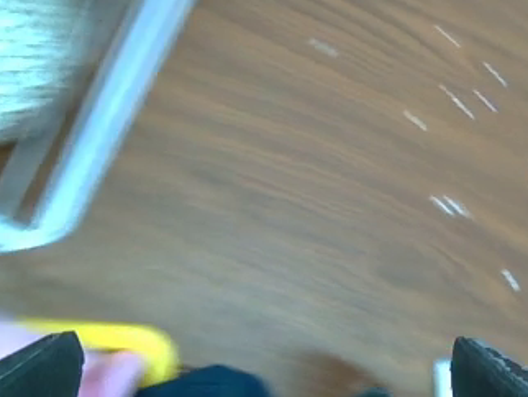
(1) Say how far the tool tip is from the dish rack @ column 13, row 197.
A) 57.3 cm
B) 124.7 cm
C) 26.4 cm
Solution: C
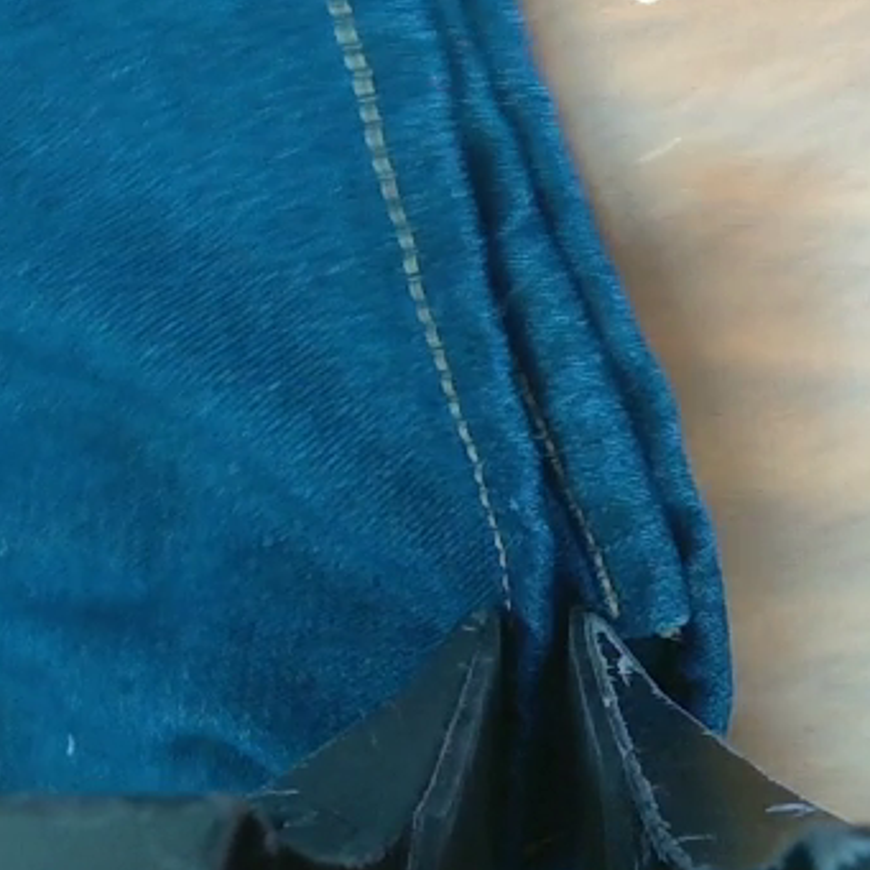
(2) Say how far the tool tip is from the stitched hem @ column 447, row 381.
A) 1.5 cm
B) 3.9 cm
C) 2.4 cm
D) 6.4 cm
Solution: B
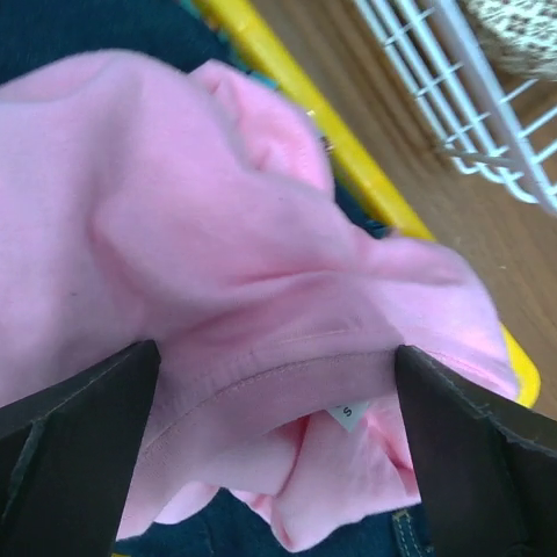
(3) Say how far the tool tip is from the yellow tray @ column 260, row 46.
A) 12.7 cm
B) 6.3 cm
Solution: A
